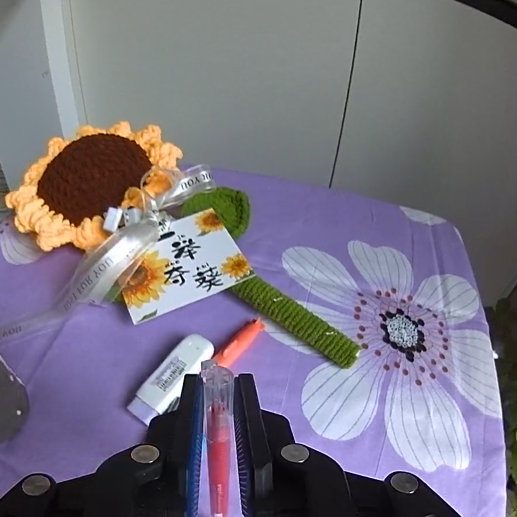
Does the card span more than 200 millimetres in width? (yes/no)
no
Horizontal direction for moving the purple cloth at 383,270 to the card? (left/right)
left
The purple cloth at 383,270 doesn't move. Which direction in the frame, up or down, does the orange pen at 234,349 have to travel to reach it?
up
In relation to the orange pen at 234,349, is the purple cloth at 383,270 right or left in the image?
right
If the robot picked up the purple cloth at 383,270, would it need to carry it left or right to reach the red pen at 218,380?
left
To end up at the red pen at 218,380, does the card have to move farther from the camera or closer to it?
closer
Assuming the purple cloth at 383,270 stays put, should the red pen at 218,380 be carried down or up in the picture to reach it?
up
